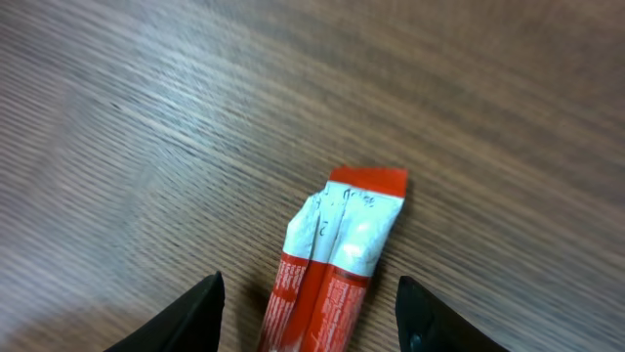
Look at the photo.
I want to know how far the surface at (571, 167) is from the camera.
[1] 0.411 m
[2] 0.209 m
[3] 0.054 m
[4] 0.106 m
4
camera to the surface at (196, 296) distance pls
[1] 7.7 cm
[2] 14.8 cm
1
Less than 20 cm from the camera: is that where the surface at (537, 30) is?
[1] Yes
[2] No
1
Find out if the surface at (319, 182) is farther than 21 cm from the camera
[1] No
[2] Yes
1
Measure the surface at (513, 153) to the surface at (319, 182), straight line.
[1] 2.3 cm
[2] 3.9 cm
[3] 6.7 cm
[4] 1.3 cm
3
